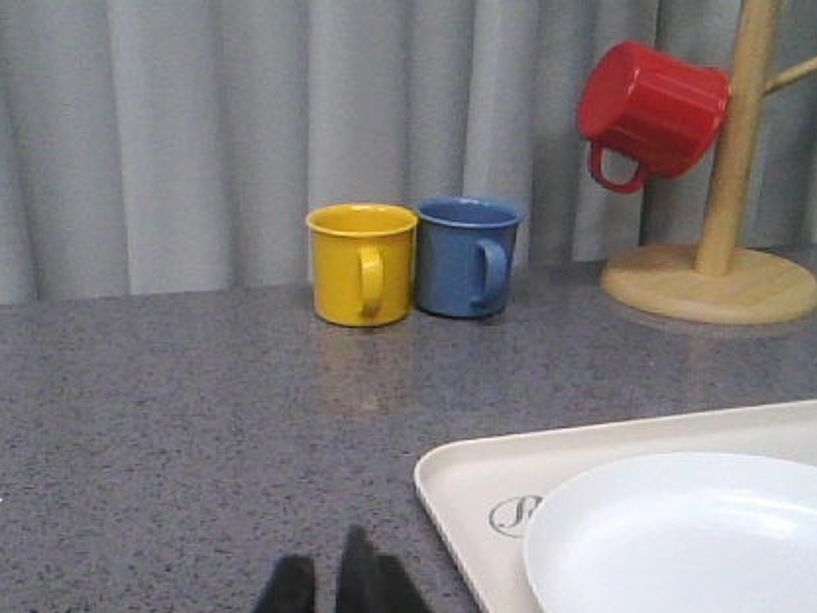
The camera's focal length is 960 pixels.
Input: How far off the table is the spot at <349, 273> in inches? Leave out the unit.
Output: 1.6
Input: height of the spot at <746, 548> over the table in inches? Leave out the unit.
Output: 0.0
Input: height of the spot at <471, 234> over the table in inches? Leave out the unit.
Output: 2.5
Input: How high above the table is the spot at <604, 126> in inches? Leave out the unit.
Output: 5.0
